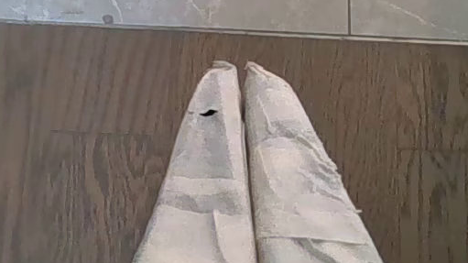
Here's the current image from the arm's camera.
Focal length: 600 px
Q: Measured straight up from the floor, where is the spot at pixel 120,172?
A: 0.0 in
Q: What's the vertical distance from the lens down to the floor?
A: 25.8 in
